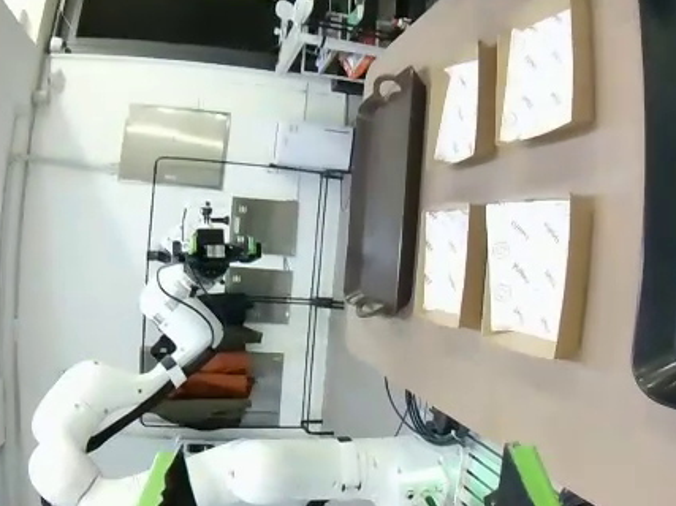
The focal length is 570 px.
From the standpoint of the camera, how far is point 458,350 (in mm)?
689

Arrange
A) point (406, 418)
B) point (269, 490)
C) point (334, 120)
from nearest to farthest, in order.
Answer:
point (269, 490) < point (406, 418) < point (334, 120)

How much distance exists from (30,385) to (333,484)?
12.104 feet

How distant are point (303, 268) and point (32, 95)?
248.5 centimetres

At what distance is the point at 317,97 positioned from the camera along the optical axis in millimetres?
4455

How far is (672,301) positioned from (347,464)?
0.691m

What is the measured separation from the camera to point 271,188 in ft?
14.246

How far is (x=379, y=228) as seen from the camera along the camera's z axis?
99.5 centimetres

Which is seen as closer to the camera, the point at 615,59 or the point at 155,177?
the point at 615,59

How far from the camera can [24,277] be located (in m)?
3.808

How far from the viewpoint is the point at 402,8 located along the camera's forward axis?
3.171 metres

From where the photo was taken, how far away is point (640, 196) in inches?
16.17

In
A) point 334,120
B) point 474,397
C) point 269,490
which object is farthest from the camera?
point 334,120

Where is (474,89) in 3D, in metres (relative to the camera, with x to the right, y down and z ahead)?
(0.171, -0.209, 0.694)

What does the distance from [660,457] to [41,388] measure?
4284 mm

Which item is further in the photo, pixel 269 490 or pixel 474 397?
pixel 269 490

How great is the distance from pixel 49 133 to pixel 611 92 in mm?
4299

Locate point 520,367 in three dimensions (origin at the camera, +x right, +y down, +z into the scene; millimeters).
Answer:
(186, 115, 555)

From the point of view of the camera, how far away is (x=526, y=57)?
1.826 feet

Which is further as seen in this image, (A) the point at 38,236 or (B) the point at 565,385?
(A) the point at 38,236

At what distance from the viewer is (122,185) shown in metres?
4.044

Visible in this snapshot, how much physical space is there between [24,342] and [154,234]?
1.279 m

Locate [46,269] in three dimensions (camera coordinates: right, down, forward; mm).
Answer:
(-2142, 91, 3854)
